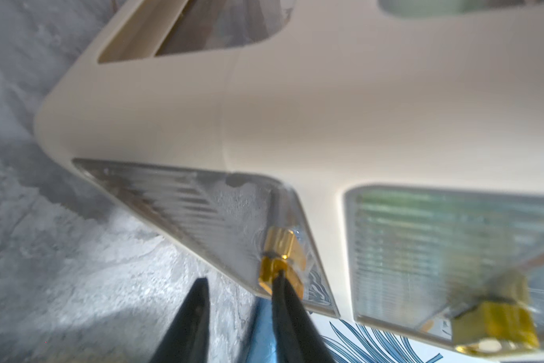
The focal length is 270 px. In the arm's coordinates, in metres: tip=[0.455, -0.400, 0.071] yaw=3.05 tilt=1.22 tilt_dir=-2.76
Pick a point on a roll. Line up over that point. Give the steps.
Roll: pixel (260, 350)
Where the gripper would land: (130, 266)
Error right in the image ≈ 0.126 m
Error up in the image ≈ -0.120 m
Image right, in the arm's axes = (cos(yaw), sin(yaw)) = (cos(3.05), sin(3.05)) = (-0.996, 0.091)
Image up, in the arm's axes = (-sin(yaw), cos(yaw)) = (-0.091, -0.996)
Move = error right × image right + error up × image up = 0.126 × (-0.996, 0.091) + (-0.120) × (-0.091, -0.996) = (-0.115, 0.131) m
Target = tip + move = (0.455, -0.400) + (-0.115, 0.131) = (0.340, -0.269) m
Distance to move = √((-0.115)² + 0.131²) = 0.174 m
Lined up before moving (within 0.02 m)? 0.174 ≥ 0.02, so no
